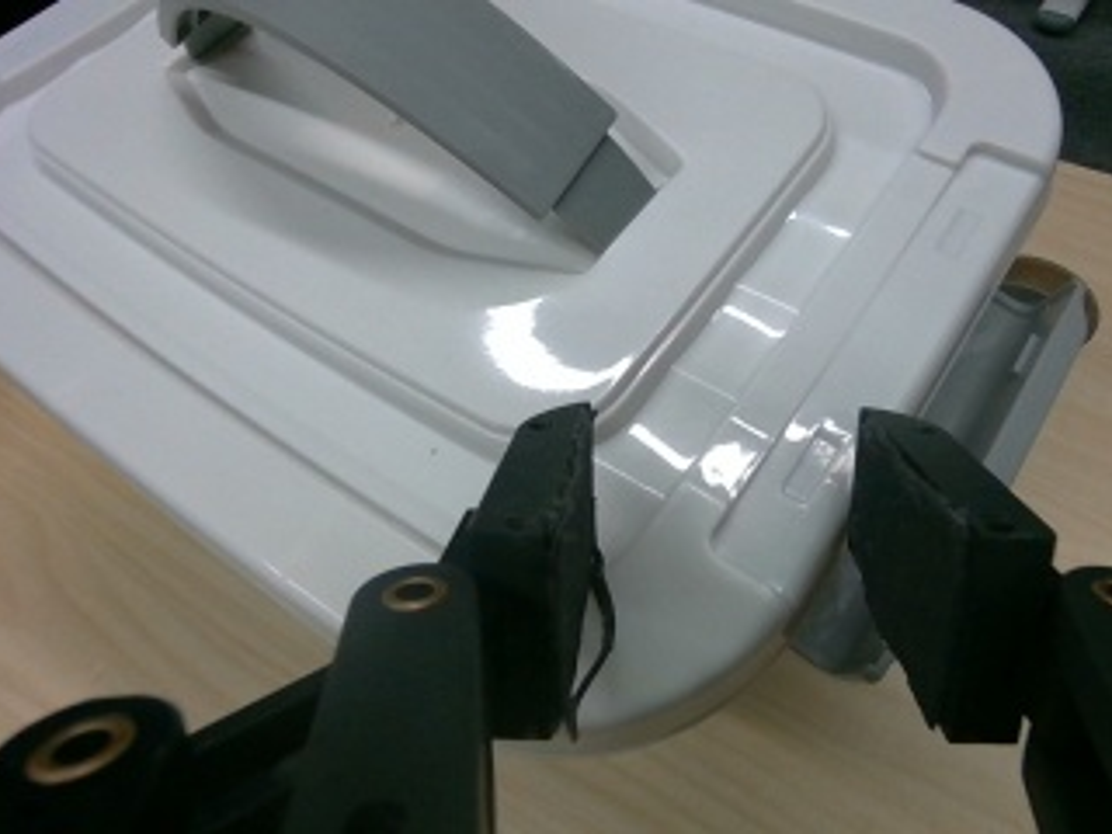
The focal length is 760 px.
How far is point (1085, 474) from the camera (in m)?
0.249
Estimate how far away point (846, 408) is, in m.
0.114
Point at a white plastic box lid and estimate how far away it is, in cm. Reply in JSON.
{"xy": [293, 317], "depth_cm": 13.7}
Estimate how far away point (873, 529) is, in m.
0.091
